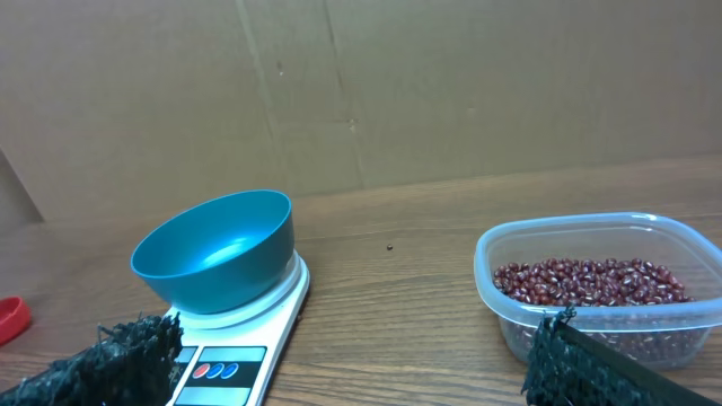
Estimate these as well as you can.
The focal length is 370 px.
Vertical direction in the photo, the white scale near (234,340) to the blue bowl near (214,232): up.
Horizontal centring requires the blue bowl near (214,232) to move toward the right.
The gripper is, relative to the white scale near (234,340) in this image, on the right.
